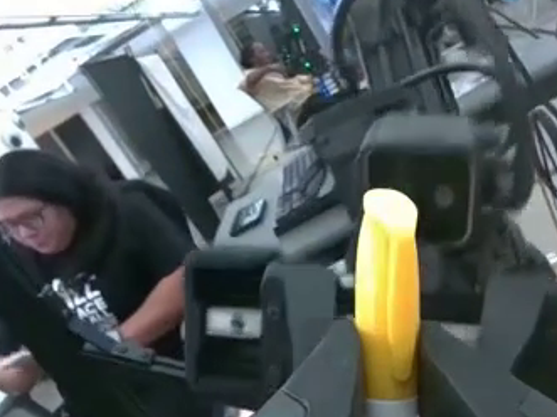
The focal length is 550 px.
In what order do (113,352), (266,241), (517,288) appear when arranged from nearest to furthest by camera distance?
(517,288) → (113,352) → (266,241)

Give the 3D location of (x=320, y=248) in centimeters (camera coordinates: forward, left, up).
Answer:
(90.3, -7.1, -6.6)

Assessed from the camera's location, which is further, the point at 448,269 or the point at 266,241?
the point at 266,241

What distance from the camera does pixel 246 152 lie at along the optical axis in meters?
4.03

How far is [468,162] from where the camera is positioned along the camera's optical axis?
0.654ft

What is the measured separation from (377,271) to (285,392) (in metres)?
0.03

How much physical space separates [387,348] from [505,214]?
150 mm

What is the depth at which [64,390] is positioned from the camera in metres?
0.48

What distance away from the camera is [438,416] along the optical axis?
81 millimetres

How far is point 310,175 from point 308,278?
946 millimetres

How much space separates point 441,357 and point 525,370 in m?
0.11

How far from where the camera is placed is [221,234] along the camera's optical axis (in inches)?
47.25

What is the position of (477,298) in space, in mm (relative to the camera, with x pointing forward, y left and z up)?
(201, -76, -34)

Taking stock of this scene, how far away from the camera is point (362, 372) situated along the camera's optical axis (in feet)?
0.29

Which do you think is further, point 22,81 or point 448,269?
point 22,81

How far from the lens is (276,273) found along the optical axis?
0.21 metres

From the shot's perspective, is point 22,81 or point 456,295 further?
point 22,81

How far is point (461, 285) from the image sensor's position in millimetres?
205

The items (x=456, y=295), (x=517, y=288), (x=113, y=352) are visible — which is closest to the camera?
(x=517, y=288)

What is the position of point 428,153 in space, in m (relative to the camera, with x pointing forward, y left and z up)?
(0.204, -0.057, 0.021)

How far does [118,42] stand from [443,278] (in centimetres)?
409.7

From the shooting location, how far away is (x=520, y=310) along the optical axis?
17.7cm

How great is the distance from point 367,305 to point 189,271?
147 mm
